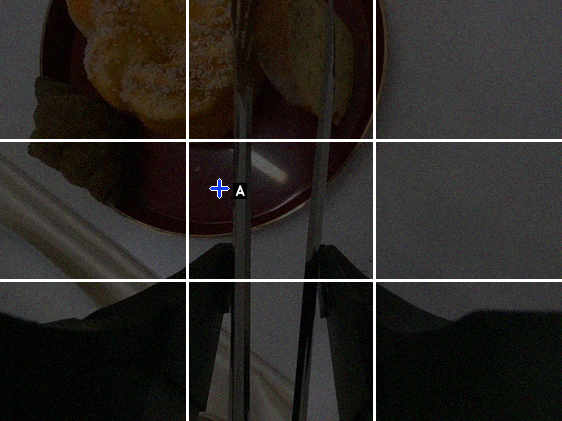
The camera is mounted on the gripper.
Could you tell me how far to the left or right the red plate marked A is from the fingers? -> 0.056 meters left
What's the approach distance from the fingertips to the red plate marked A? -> Approximately 0.129 meters
